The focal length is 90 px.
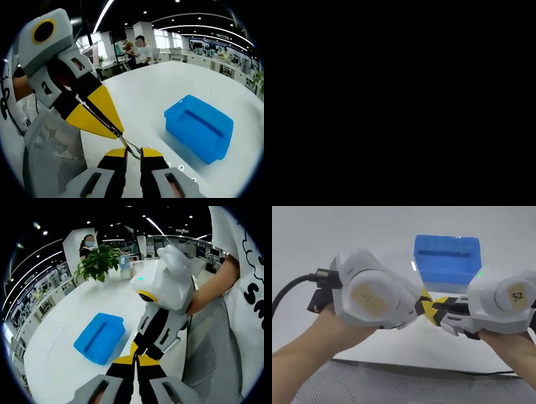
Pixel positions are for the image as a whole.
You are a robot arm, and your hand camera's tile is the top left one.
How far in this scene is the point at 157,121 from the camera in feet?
0.783

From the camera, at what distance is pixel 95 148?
197 millimetres

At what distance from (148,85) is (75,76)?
0.397 m

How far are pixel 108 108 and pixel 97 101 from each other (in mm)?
12

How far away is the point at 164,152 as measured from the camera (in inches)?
6.34

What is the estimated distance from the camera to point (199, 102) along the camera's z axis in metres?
0.192

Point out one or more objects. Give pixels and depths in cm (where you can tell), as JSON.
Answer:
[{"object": "blue container", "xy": [199, 132], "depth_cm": 16.8}, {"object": "tweezers", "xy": [125, 144]}]

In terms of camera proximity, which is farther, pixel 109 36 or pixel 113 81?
pixel 109 36

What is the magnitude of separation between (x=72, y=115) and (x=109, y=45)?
13.351 feet

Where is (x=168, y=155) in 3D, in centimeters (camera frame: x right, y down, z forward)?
(7.6, 11.0, 15.3)

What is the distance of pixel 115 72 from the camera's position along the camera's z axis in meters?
2.169

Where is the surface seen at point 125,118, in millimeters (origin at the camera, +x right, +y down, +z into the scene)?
(-25, 46, 274)

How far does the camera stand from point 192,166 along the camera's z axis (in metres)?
0.112

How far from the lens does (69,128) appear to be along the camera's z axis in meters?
0.230

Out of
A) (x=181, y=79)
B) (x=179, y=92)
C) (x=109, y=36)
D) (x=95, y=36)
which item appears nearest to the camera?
(x=179, y=92)

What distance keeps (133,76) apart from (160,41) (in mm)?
4434

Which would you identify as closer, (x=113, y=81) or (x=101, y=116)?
(x=101, y=116)

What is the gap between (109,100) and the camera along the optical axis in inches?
3.04
